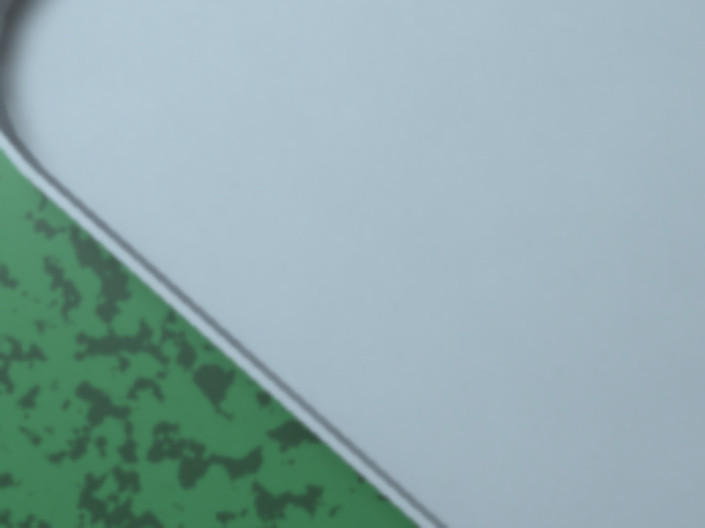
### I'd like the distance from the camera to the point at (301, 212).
That's 27.9 centimeters.

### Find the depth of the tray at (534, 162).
Close to 28.1 centimeters.

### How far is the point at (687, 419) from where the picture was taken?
28.5 centimeters or so.

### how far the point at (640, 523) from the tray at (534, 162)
Straight line: 10.4 centimeters.

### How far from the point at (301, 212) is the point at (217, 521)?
About 9.0 centimeters.

